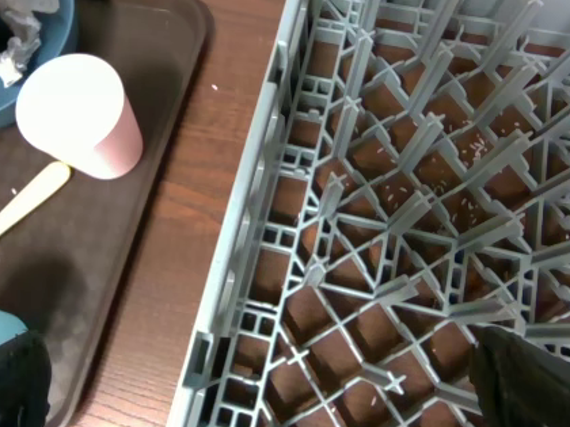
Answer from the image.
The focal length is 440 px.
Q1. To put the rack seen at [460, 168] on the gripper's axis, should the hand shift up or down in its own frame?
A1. down

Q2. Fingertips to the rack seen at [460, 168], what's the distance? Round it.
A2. 30 centimetres

